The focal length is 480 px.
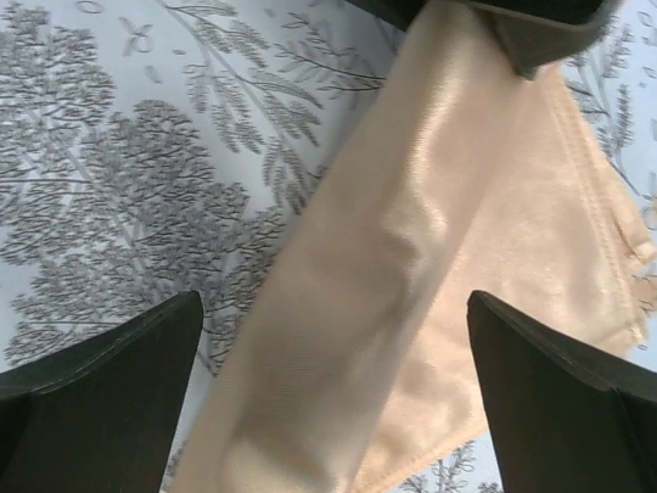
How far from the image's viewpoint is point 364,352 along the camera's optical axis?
0.166 metres

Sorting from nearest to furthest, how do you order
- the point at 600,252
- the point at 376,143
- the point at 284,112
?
1. the point at 376,143
2. the point at 284,112
3. the point at 600,252

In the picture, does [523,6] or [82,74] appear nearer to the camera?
[523,6]

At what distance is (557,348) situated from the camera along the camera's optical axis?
0.095 meters

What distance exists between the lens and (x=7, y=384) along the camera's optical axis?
7.8cm

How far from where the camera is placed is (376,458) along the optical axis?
0.197 m

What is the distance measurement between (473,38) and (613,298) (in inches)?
5.41

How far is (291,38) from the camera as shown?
0.171m

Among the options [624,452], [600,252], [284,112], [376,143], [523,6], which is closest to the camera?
[624,452]

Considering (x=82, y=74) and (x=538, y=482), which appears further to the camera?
(x=82, y=74)

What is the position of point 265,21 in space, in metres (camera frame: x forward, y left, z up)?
(0.169, 0.022, 0.080)

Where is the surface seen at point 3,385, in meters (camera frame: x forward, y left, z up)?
(0.078, 0.053, -0.022)

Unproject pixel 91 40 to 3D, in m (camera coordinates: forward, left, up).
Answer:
(0.161, 0.080, 0.070)

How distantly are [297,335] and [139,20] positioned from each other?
12.2 centimetres

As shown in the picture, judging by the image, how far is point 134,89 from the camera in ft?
0.542

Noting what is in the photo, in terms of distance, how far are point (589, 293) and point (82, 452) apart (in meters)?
0.197

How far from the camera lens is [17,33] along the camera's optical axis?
15.8 centimetres

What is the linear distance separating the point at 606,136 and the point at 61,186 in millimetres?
212

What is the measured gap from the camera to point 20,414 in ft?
0.217

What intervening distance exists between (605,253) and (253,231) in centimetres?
14.9

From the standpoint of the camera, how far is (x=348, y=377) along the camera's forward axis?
0.552 feet

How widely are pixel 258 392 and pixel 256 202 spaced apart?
2.72 inches

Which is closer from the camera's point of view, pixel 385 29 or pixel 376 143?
pixel 376 143
